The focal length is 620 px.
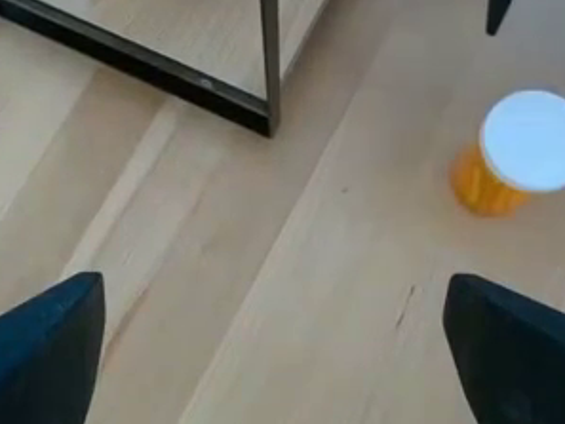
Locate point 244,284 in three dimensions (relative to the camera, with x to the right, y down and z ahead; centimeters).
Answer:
(-2.1, 3.8, 32.5)

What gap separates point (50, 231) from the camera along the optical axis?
33.1 centimetres

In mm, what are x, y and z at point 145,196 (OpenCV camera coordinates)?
(-76, -8, 336)

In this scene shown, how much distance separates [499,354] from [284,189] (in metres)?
0.249

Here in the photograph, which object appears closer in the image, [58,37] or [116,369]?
[116,369]

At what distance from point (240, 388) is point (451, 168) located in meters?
0.161

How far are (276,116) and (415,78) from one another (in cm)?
8.5

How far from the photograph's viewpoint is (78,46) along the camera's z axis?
13.83 inches

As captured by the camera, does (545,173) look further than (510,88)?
No

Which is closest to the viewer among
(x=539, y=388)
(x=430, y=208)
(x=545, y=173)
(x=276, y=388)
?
(x=539, y=388)

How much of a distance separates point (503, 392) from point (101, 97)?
0.306m

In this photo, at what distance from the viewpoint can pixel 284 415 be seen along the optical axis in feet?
1.012

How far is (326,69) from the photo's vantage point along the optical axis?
35.6 cm

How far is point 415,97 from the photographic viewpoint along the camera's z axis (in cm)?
35.2

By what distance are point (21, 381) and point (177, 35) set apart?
0.264 metres

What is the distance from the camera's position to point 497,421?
0.094m

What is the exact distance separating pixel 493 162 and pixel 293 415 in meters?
0.153

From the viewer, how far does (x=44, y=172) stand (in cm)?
33.9

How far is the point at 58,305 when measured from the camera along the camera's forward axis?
0.088 meters

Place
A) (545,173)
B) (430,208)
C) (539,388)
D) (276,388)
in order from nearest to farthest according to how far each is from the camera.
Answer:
(539,388) < (545,173) < (276,388) < (430,208)

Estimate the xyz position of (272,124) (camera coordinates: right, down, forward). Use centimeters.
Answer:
(-0.6, -4.7, 33.0)

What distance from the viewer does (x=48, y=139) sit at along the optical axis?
34.4 cm

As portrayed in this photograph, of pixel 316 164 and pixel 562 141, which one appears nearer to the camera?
pixel 562 141
